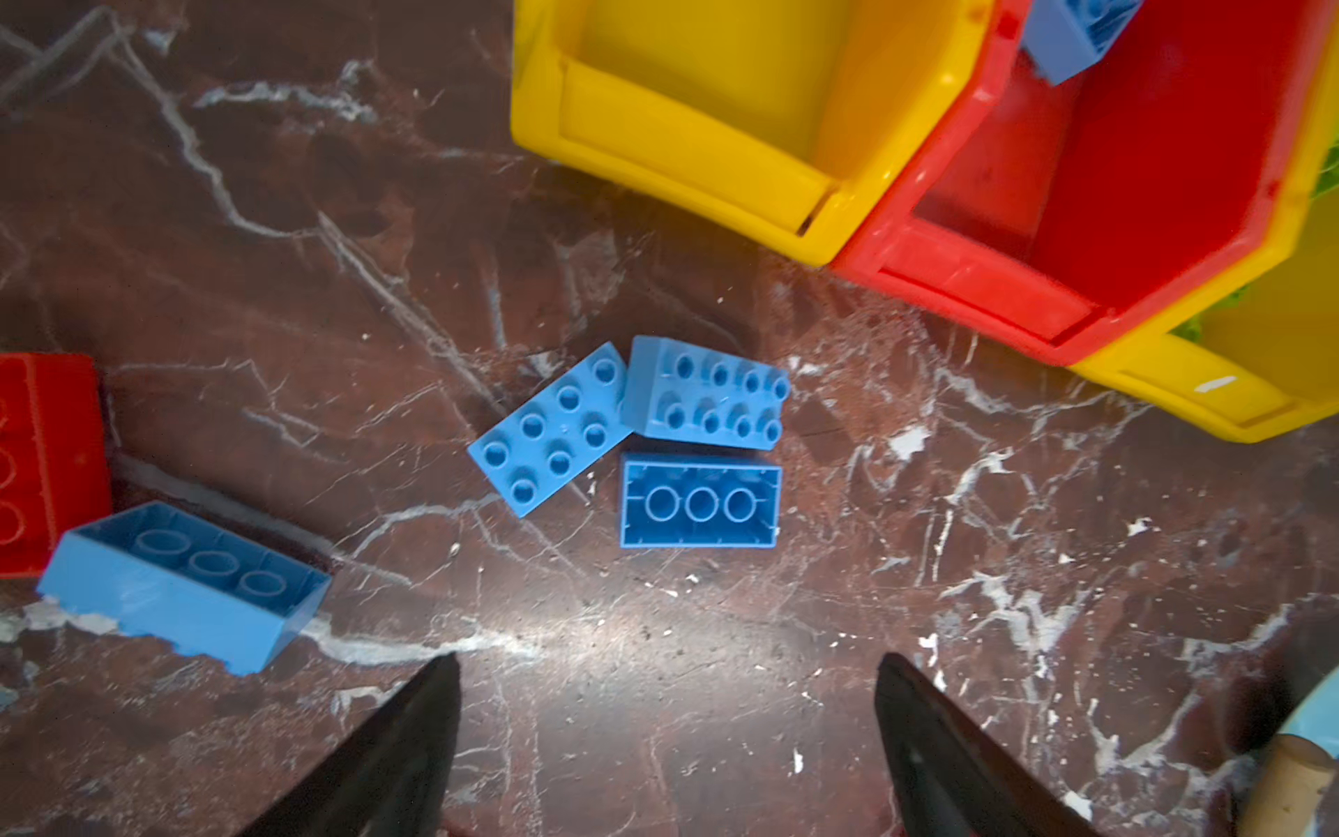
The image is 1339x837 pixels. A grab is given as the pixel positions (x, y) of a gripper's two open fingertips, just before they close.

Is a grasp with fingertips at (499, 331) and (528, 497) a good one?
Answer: No

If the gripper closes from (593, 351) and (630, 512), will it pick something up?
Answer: No

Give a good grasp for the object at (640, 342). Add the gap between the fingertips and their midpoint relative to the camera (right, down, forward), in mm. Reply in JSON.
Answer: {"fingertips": [[611, 305], [645, 469]], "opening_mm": 62, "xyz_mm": [-15, -10, 185]}

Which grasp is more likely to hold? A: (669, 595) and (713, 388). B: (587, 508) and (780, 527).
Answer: B

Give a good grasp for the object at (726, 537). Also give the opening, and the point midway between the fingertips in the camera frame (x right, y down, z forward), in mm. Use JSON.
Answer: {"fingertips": [[589, 496], [785, 490]], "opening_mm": 86, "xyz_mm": [10, 31, 202]}

